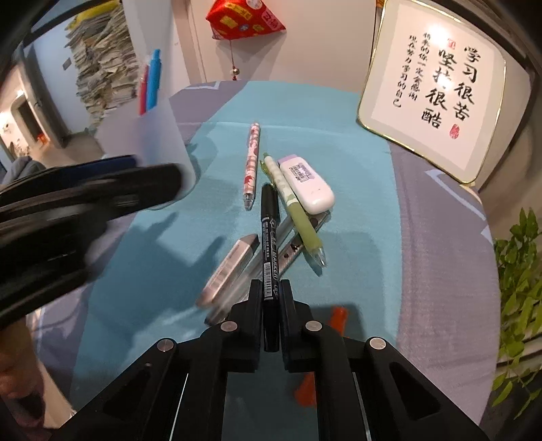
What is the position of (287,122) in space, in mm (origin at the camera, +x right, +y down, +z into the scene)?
(24, -143, 248)

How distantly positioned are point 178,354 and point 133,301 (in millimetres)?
106

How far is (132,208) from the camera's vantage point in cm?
7.2

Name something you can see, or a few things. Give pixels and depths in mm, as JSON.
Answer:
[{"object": "white correction tape", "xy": [305, 183], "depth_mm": 157}, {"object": "floral pen", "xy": [251, 163], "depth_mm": 197}, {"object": "green pen", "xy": [295, 210], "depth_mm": 151}, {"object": "orange cutter", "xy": [338, 320], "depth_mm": 118}, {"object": "black marker", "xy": [270, 237], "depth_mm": 141}, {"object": "grey eraser", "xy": [230, 268], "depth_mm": 134}]

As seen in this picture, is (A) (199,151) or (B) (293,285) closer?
(B) (293,285)

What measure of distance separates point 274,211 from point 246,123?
0.162 m

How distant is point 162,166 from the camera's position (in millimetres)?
82

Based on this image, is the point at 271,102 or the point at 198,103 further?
the point at 198,103

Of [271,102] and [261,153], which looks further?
[271,102]

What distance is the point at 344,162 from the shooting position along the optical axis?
0.203 metres

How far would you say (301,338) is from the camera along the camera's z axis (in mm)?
74

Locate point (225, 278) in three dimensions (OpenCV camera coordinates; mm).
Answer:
(-28, 30, 131)

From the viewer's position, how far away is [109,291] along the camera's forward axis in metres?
0.140

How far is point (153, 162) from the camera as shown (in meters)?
0.146

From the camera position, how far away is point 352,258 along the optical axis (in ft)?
0.488

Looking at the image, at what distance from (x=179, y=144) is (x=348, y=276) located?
0.176 metres

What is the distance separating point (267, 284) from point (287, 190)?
0.080 meters

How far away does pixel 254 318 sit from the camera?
0.276 ft
